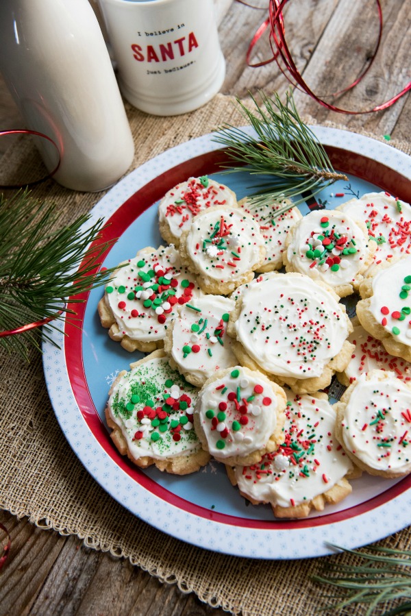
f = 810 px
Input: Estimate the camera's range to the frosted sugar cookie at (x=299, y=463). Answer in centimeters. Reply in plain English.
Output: I'd say 52.0 cm.
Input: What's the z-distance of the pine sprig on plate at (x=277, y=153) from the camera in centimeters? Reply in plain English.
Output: Around 60.2 cm.
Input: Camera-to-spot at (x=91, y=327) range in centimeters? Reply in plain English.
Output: About 59.6 cm from the camera.
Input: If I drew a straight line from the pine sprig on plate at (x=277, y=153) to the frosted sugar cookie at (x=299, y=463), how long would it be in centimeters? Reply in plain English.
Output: It comes to 23.0 cm.
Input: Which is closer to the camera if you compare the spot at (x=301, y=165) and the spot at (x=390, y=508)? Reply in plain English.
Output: The spot at (x=390, y=508), it seems.
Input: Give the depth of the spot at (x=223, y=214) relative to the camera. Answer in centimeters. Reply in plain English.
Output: That's 58.5 cm.
